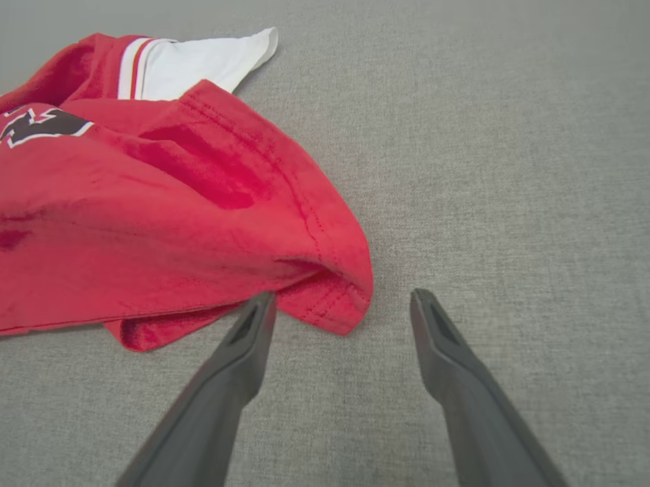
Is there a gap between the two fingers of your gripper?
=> Yes, the two fingers are held apart.
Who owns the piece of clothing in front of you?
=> I can't tell who owns it from this photo.
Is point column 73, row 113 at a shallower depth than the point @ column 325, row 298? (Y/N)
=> N
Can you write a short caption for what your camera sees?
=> A crumpled piece of clothing lies on a gray fabric surface in front of an open gripper.
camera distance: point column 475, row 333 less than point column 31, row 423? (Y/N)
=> Y
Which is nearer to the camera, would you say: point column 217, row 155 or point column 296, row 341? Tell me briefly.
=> Should be point column 296, row 341.
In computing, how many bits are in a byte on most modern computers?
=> Eight bits
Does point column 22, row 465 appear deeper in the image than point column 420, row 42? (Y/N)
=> N
